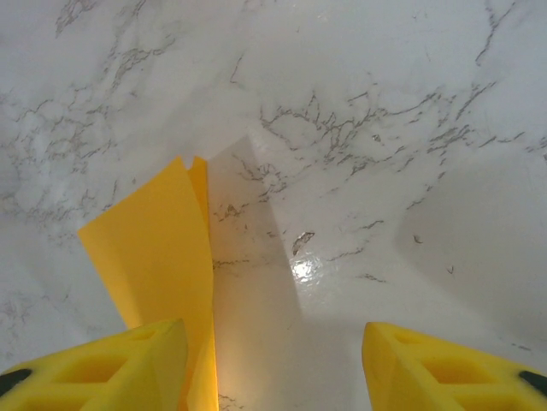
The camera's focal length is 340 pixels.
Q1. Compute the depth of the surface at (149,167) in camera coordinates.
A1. 8.2 inches

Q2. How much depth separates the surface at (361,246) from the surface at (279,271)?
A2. 0.9 inches

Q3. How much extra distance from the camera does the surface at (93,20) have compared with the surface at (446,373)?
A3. 6.3 inches

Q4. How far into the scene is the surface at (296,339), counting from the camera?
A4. 6.2 inches

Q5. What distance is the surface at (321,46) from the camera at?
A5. 5.5 inches

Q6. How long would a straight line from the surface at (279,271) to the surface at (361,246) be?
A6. 1.7 inches

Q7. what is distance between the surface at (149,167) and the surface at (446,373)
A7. 7.4 inches

